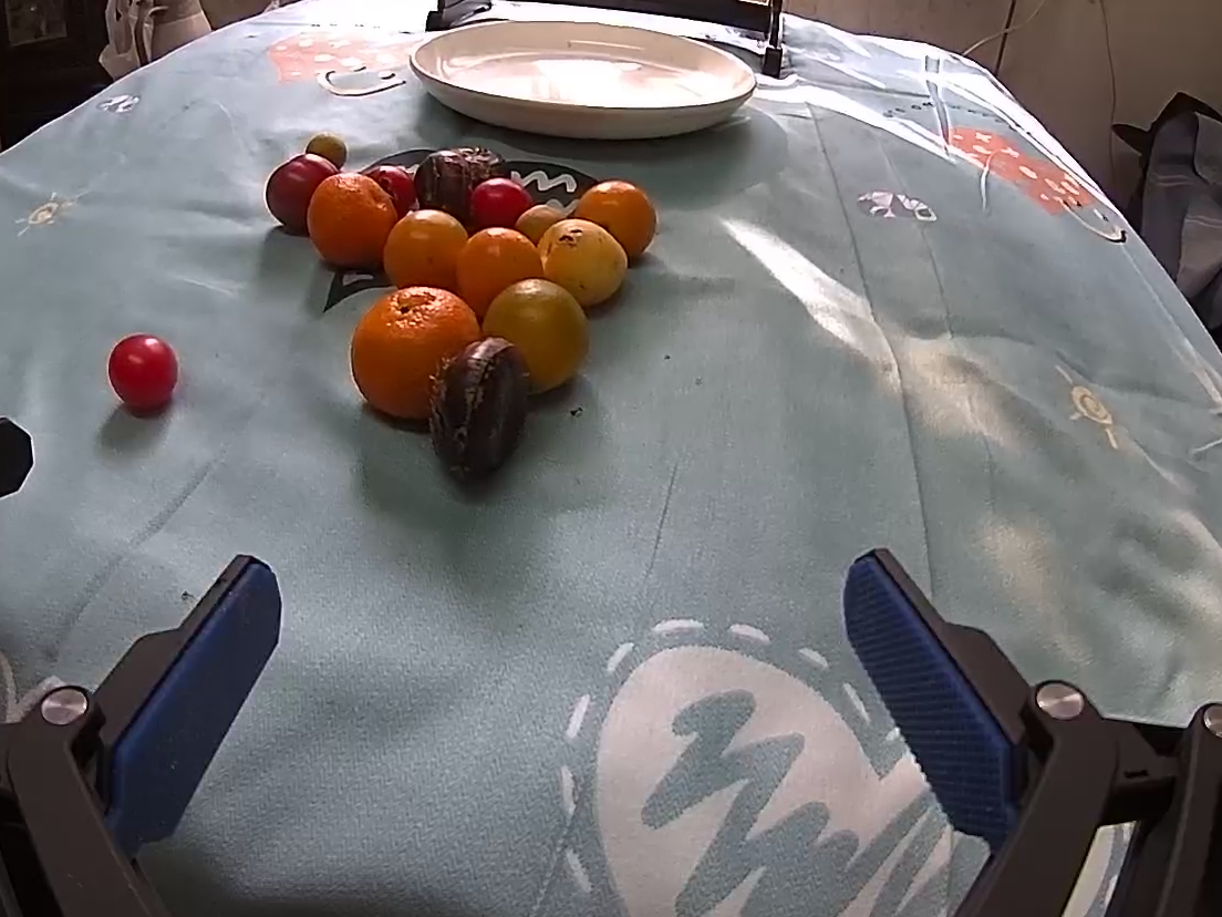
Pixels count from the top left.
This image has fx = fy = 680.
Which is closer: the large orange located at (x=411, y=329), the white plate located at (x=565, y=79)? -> It looks like the large orange is nearer.
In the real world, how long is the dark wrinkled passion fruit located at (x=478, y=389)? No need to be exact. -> It comes to about 4 cm.
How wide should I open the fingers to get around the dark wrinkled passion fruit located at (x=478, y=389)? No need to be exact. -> Just about 3 cm.
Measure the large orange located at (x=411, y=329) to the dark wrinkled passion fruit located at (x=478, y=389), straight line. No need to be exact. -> It's about 4 cm.
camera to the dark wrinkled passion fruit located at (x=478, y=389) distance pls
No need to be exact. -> Maybe 19 cm.
